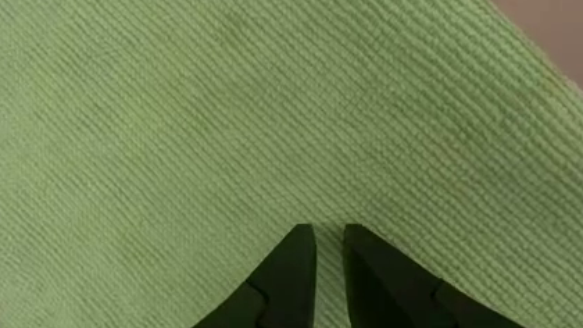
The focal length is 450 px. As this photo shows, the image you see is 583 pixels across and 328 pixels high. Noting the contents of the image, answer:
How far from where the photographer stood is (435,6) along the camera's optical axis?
0.109 m

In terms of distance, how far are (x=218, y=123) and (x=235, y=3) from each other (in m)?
0.032

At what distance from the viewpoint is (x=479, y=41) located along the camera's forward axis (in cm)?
10.7

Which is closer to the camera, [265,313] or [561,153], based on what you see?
[265,313]

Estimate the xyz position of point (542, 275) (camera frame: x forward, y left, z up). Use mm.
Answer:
(110, -62, -28)

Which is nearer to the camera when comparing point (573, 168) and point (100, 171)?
point (573, 168)

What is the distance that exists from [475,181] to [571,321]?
4.2 cm

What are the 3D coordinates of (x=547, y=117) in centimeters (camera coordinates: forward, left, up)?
(10.7, -6.1, 1.1)

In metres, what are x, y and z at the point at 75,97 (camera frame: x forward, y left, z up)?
(0.130, 0.063, 0.019)

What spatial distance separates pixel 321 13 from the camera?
4.51 inches

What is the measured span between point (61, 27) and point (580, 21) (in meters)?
0.136

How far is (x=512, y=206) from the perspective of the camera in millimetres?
110

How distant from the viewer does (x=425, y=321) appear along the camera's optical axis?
6.2 centimetres

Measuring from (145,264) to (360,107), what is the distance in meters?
0.076

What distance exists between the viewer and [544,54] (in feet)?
0.345

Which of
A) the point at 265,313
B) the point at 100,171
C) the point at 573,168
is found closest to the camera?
the point at 265,313

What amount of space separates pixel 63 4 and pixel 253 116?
64mm

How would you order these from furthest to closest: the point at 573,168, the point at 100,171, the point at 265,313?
the point at 100,171, the point at 573,168, the point at 265,313

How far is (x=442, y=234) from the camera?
11.4 centimetres

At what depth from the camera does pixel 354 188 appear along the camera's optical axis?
4.60 inches

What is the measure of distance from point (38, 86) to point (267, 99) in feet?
0.229

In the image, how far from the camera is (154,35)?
0.123 meters

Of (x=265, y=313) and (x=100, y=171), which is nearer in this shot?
(x=265, y=313)
